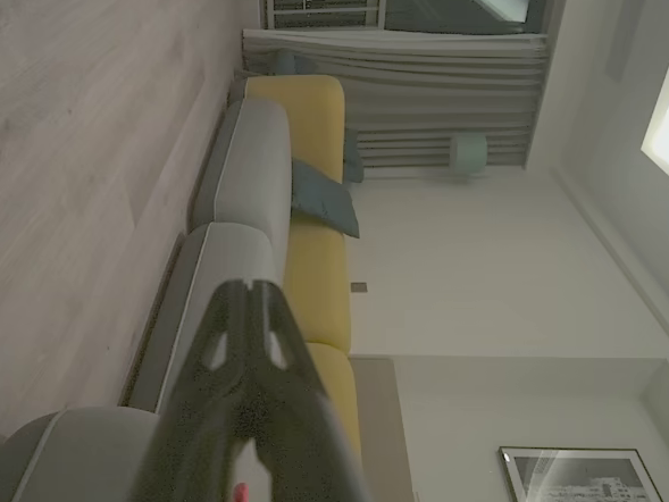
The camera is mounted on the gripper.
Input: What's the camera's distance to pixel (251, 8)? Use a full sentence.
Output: From the viewpoint of this photo, pixel (251, 8) is 3.96 m away.
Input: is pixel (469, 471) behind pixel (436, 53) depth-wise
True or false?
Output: False.
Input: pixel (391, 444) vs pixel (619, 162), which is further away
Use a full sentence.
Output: Of pixel (391, 444) and pixel (619, 162), the more remote from the camera is pixel (619, 162).
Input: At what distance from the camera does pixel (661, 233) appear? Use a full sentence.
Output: The camera depth at pixel (661, 233) is 3.90 m.
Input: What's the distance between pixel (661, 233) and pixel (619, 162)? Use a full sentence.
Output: Going straight from pixel (661, 233) to pixel (619, 162) covers 0.72 m.
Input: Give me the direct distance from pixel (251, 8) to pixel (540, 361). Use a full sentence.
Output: A string stretched from pixel (251, 8) to pixel (540, 361) would measure 3.03 m.
